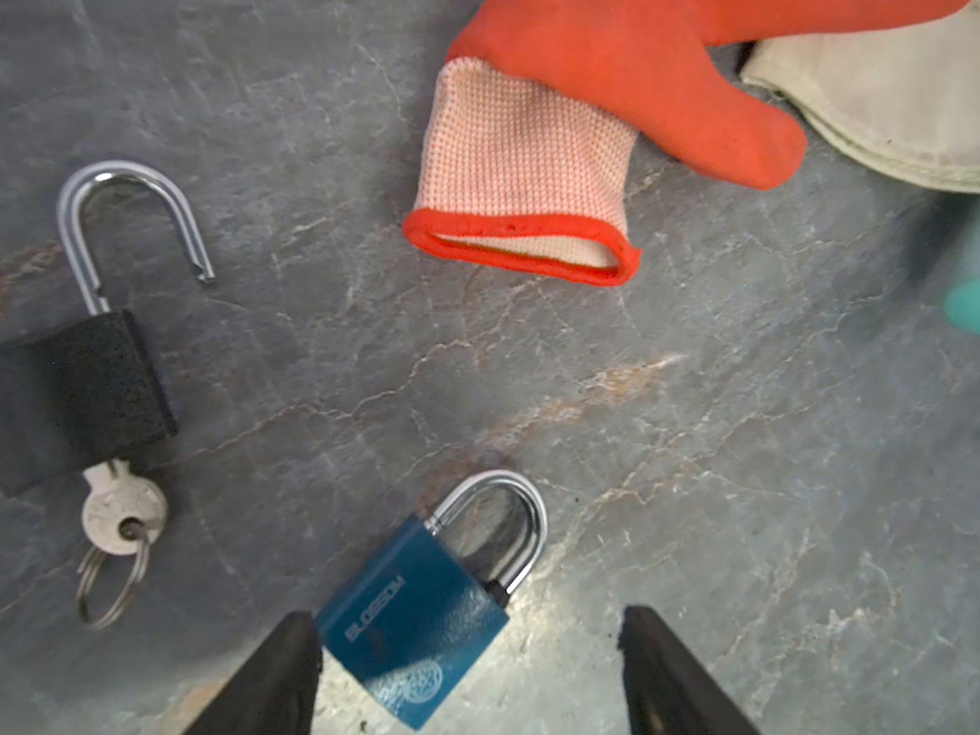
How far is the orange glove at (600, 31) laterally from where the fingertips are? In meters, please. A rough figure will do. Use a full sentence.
The horizontal offset in the image from the tool tip to the orange glove at (600, 31) is 0.03 meters right.

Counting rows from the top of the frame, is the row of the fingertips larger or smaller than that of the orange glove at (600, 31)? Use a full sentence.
The row number is larger for the fingertips.

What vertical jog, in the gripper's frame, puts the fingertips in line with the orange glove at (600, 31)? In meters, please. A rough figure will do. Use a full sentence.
For the arm to point straight at the orange glove at (600, 31), its up/down shift in the gripper's own frame is 0.11 meters up.

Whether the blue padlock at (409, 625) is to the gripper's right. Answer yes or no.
no

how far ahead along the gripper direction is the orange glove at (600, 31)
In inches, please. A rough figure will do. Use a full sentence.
The orange glove at (600, 31) lies ahead of the gripper tips, along the gripper axis, by 3 inches.

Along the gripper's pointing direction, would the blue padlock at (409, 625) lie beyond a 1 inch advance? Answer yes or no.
no

